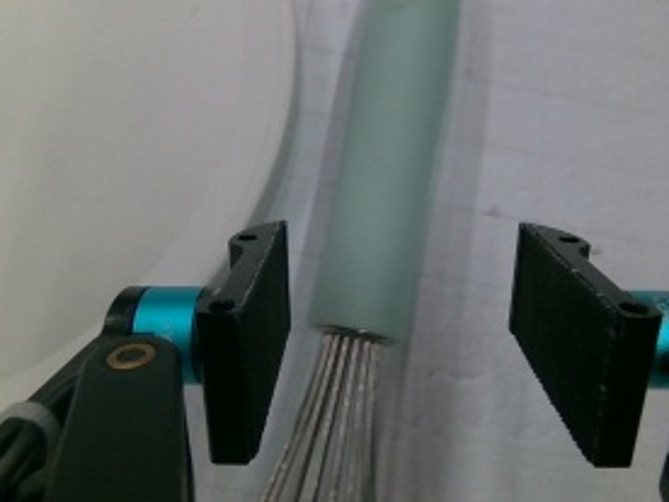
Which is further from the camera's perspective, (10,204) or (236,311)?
(10,204)

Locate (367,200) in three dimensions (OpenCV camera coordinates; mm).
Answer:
(8, -12, 120)

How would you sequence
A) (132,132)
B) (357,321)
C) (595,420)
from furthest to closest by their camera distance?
(132,132) > (357,321) > (595,420)

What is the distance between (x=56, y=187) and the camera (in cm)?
13.0

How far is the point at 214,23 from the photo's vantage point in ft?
0.46

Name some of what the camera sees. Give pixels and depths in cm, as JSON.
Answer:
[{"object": "whisk", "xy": [379, 217], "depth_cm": 11.8}]

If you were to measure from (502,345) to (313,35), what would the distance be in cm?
10.3

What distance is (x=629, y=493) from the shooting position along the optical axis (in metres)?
0.13

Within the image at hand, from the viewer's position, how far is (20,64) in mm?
136

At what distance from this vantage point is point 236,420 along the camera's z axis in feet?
0.23

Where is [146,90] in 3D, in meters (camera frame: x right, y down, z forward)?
(-0.048, -0.041, 0.136)

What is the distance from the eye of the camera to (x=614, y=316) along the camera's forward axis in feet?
0.21

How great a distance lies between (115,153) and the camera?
0.435ft

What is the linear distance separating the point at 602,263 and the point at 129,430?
0.13 metres

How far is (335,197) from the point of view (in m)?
0.13

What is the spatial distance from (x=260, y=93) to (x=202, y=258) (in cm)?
4.5

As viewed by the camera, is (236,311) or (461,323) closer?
(236,311)

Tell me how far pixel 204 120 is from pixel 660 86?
13.4cm
